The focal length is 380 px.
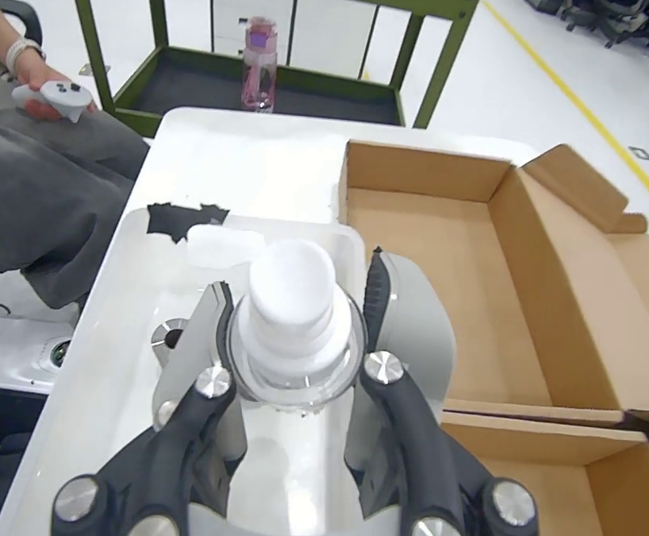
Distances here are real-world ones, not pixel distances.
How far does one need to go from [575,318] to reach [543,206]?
15.3 cm

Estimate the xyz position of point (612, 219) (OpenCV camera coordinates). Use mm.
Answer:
(405, -68, 534)

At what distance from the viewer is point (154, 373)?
0.322 m

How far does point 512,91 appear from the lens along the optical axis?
2.292m

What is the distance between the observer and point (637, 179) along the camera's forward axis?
6.171ft

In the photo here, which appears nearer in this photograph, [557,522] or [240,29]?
[557,522]

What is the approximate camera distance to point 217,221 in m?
0.314

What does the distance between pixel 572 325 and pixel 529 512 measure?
0.337 meters

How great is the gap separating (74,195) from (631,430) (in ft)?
2.306

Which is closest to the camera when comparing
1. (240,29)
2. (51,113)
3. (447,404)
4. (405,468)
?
(405,468)

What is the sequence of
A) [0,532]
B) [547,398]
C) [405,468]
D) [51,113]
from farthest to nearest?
[51,113] → [547,398] → [0,532] → [405,468]

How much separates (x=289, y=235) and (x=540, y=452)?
26.9 cm

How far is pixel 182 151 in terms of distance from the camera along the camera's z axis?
51.8cm

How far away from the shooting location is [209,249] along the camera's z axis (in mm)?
338

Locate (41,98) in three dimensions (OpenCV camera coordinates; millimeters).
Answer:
(-438, -261, 564)

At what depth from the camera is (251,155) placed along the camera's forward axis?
0.530 metres

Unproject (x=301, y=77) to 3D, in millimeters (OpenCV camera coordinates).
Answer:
(-68, -499, 1011)

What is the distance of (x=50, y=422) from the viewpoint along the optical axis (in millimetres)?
201

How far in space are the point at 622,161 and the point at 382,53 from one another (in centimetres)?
147.3

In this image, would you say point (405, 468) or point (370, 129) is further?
point (370, 129)

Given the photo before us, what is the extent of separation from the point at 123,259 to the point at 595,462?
0.422 m

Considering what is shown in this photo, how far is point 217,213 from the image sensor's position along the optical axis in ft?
1.014

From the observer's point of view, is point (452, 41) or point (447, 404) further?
point (452, 41)
